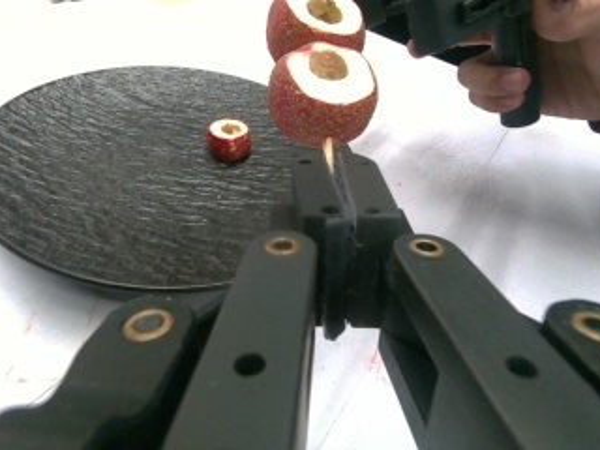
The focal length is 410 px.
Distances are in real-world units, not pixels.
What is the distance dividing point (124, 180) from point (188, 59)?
0.665ft

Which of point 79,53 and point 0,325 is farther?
point 79,53

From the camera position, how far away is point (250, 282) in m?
0.070

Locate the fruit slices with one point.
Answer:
(321, 90)

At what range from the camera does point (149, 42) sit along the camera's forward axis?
0.392 metres

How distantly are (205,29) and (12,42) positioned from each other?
18.2cm

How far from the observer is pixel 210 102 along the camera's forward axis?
0.294 meters

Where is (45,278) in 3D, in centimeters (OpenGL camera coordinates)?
(-11.5, -2.4, -18.4)

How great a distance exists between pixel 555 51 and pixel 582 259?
0.135 meters

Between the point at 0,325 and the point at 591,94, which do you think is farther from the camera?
the point at 591,94

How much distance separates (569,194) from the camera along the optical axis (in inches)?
12.84

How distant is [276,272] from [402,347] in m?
0.032

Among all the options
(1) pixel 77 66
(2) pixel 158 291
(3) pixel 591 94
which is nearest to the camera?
(2) pixel 158 291

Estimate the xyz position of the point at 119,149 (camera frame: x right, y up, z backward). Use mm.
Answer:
(-108, 45, -243)

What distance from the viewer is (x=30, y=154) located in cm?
21.6

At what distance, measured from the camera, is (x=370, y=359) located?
0.607 feet

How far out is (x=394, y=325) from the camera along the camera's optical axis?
0.085 m

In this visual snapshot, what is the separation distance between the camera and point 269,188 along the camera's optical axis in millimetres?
241
